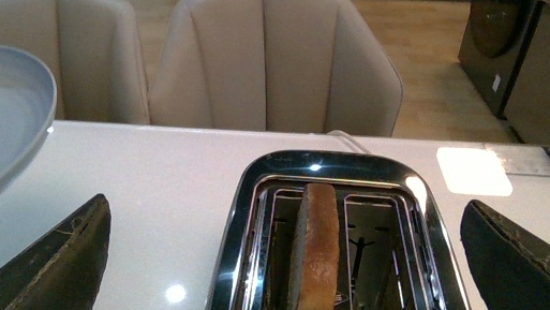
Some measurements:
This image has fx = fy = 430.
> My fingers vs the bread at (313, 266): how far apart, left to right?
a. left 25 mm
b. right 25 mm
b
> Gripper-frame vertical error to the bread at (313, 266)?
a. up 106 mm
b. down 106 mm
b
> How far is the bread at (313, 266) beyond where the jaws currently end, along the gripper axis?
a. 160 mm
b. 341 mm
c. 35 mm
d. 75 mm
d
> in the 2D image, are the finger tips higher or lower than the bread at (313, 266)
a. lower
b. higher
b
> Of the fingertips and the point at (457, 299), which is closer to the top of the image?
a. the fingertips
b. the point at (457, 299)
a
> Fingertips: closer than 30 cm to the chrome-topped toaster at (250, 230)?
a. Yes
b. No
a
